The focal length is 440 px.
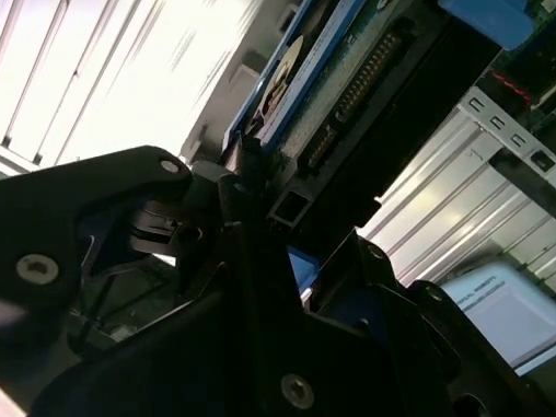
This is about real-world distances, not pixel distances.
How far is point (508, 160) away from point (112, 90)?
0.40 m

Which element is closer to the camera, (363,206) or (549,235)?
(363,206)

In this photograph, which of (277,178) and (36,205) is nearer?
(36,205)

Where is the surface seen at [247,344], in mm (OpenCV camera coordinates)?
(-5, 22, 70)

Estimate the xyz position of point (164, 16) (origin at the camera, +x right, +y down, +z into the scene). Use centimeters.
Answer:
(-11.5, -19.5, 43.4)

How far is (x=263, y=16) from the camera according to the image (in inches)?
17.07

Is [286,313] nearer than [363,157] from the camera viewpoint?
Yes

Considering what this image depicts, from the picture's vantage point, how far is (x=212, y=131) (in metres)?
0.49

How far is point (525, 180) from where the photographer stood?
360mm

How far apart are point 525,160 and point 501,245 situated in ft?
0.96

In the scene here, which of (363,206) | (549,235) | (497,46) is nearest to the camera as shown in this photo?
(497,46)

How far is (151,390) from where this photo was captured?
0.06m

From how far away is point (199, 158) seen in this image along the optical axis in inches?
19.54

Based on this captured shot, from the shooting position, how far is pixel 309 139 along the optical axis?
11.6 centimetres

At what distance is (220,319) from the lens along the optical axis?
7.8cm

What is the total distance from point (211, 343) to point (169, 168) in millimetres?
50

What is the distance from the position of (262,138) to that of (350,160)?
0.05 metres

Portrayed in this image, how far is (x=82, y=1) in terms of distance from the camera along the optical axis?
425 millimetres

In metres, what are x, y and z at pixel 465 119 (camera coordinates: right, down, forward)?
(0.209, -0.099, 0.491)

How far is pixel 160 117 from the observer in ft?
1.61

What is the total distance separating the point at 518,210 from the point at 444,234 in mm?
91

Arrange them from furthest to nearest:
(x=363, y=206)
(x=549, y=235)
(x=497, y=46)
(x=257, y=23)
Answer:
(x=549, y=235)
(x=257, y=23)
(x=363, y=206)
(x=497, y=46)

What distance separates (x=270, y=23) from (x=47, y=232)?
41.2cm
